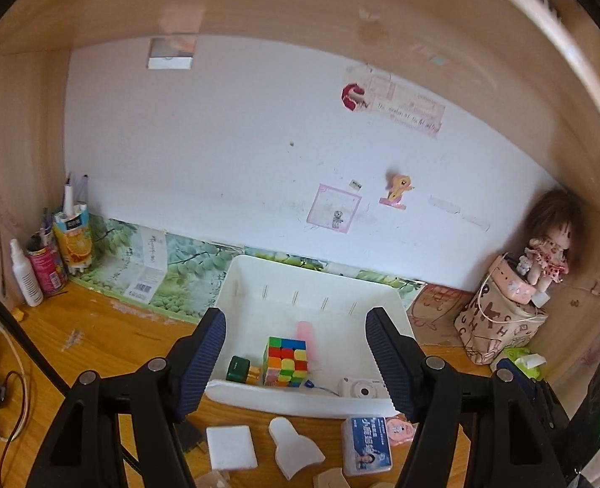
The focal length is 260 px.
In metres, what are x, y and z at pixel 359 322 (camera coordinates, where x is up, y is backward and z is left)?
(-0.158, -0.495, -0.121)

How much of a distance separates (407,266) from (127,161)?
55.5cm

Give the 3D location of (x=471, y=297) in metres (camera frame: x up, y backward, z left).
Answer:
(-0.130, -0.524, -0.423)

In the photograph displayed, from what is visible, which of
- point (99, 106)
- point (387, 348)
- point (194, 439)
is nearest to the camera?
point (387, 348)

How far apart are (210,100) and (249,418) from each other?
17.81 inches

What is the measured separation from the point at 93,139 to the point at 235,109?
11.11 inches

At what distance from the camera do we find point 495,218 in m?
0.418

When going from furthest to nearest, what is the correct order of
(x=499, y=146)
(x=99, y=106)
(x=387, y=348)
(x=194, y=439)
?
(x=499, y=146), (x=99, y=106), (x=194, y=439), (x=387, y=348)

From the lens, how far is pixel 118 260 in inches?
17.82

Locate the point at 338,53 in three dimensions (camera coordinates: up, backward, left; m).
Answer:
(0.267, -0.288, -0.056)

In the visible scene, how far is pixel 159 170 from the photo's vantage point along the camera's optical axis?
0.373 m

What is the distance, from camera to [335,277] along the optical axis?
18.16 inches

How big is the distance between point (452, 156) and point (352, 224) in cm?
21.4

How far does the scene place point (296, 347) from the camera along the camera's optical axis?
13.62 inches

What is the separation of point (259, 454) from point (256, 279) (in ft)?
0.990

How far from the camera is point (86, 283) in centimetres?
37.4

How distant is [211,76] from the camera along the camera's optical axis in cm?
30.1

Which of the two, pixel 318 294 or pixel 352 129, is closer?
pixel 352 129

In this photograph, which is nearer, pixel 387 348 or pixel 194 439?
pixel 387 348

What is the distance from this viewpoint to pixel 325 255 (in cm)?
45.9

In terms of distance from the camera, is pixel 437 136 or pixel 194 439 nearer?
pixel 194 439

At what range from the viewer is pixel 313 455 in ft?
0.778

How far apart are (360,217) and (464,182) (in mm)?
207
